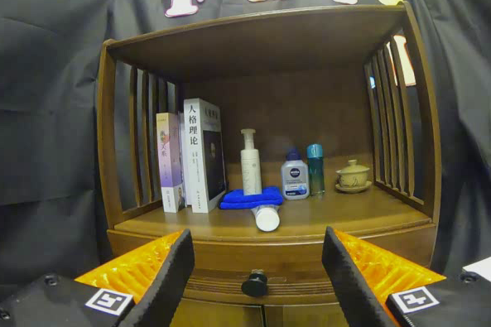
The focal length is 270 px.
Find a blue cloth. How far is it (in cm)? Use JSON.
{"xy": [235, 199], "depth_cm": 55.8}
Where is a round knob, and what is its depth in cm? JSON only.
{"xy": [253, 286], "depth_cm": 32.4}
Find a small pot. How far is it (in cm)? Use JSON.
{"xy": [353, 175], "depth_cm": 59.5}
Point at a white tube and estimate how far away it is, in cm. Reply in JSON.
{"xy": [265, 212], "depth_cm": 39.0}
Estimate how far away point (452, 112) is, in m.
1.021
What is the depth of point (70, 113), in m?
0.868
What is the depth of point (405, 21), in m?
0.383
